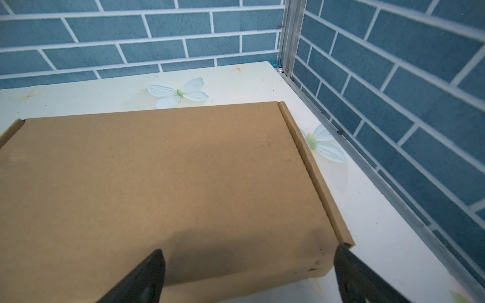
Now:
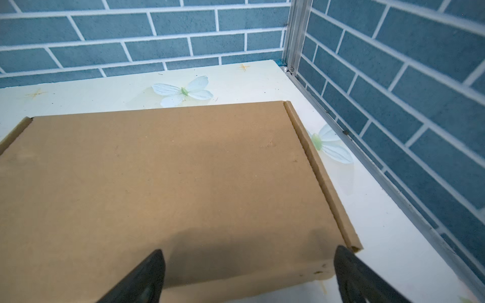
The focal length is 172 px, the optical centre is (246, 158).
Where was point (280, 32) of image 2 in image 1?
[274, 34]
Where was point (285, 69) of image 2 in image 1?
[280, 70]
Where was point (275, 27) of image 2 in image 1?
[269, 29]
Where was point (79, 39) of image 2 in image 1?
[73, 41]
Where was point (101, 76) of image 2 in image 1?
[96, 78]
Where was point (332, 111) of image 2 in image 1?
[327, 111]
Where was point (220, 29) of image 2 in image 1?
[215, 31]
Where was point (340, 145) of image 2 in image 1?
[334, 145]
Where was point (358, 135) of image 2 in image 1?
[352, 134]
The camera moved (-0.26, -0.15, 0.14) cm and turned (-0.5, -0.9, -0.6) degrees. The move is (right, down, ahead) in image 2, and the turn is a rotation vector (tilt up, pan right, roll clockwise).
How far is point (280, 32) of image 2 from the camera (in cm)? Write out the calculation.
Same point in image 1: (274, 34)
Lens distortion: small, but non-square pixels can throw off triangulation
Estimated depth ≈ 40.8 cm
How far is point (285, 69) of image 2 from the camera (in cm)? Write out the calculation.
Same point in image 1: (280, 70)
Lens distortion: small, but non-square pixels can throw off triangulation
Estimated depth ≈ 42.8 cm
